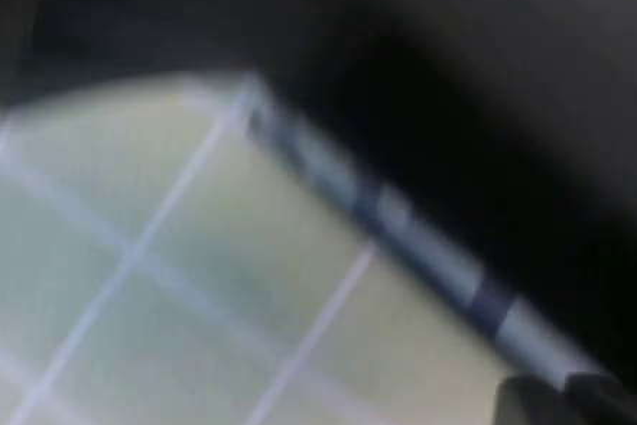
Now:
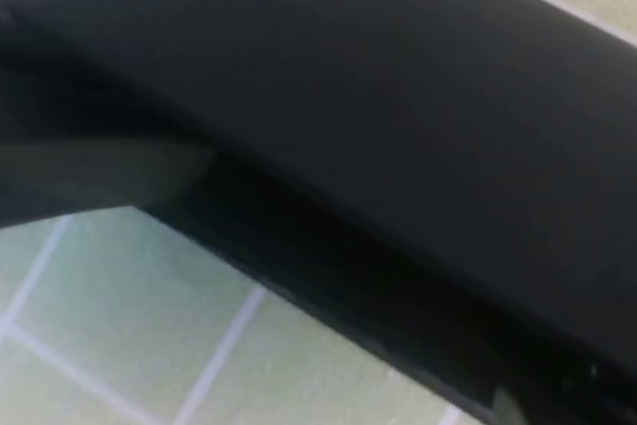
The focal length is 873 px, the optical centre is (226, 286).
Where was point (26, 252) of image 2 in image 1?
[161, 190]
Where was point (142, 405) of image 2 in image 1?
[263, 335]
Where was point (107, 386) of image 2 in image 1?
[230, 317]
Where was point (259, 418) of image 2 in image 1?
[378, 352]
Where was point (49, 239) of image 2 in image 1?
[184, 180]
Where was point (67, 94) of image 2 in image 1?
out of view
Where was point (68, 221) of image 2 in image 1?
[204, 165]
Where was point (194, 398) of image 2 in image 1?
[315, 331]
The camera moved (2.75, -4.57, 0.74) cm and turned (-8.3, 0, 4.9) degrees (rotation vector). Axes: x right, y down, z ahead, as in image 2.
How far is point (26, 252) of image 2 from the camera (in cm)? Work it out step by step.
In image 1: (161, 190)
Lens distortion: small
Without the rotation = (161, 190) rotated by (8.3, 0, -4.9) degrees = (146, 65)
Disparity in y = 65 − 252 = -187 px
Pixels from centre = 65 − 286 = -221 px
Depth = (focal length × move down − pixels from centre × move ahead) ÷ disparity = (873 × (-4.57) − (-221) × 0.74) ÷ (-187) = (-3989.61 − (-163.54)) ÷ (-187) = -3826.07 ÷ (-187) = 20.5 cm
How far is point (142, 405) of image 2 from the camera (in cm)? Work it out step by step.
In image 1: (263, 335)
Lens distortion: small
Without the rotation = (263, 335) rotated by (8.3, 0, -4.9) degrees = (262, 205)
Disparity in y = 205 − 405 = -200 px
Pixels from centre = 205 − 286 = -81 px
Depth = (focal length × move down − pixels from centre × move ahead) ÷ disparity = (873 × (-4.57) − (-81) × 0.74) ÷ (-200) = (-3989.61 − (-59.94)) ÷ (-200) = -3929.67 ÷ (-200) = 19.6 cm
